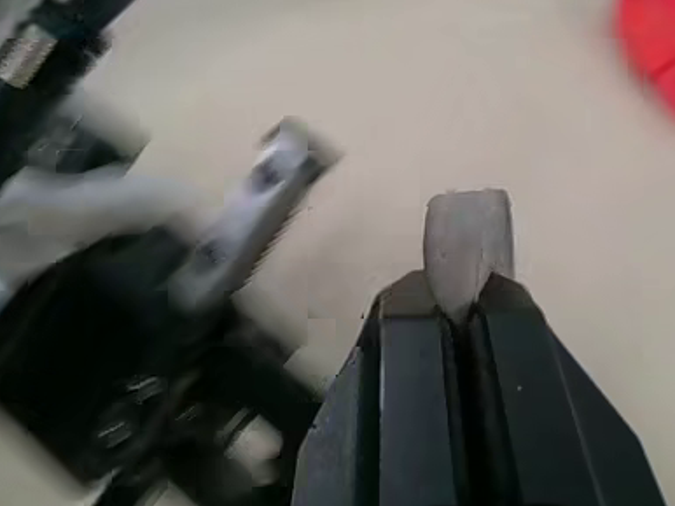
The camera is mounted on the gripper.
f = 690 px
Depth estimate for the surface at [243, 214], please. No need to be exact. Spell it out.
Fifteen centimetres
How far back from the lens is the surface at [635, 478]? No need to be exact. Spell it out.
Six centimetres
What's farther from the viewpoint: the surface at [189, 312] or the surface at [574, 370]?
The surface at [189, 312]
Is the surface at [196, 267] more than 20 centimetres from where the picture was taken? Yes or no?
No
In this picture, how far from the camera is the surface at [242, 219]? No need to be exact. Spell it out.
Fifteen centimetres
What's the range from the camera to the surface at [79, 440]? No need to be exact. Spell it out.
Fourteen centimetres
